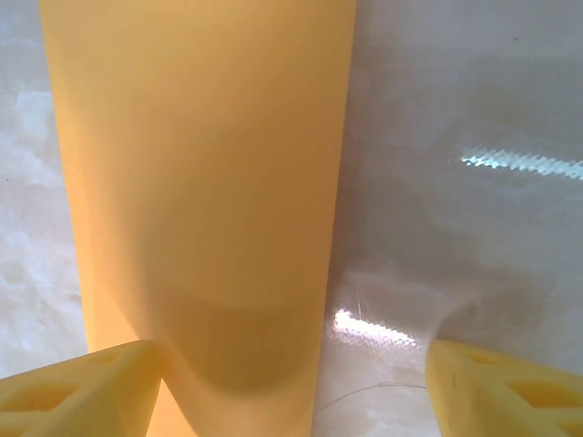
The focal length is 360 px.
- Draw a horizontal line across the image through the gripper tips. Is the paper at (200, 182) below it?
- No
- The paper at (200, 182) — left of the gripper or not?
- Yes
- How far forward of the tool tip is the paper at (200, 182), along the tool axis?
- 0.017 m
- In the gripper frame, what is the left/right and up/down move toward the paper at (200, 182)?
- 0.023 m to the left; 0.042 m up
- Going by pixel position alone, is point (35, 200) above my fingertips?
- Yes
